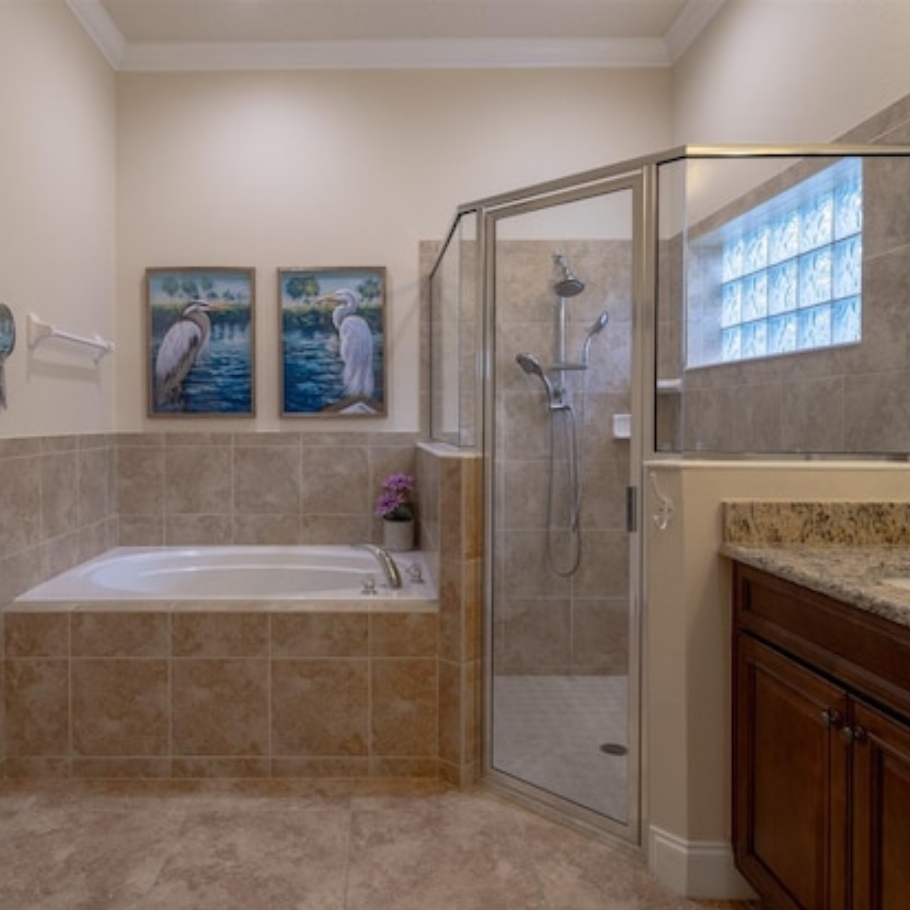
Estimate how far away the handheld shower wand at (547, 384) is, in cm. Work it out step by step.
Edge pixels: (523, 353), (564, 411)
Actual size ~ 24.4 cm
Apparent size = sqrt((564 - 523)**2 + (411 - 353)**2) = 71 px
Focal length ~ 730 px
Distance = focal length * actual size / apparent size = 730 * 24.4 / 71 = 250.9 cm
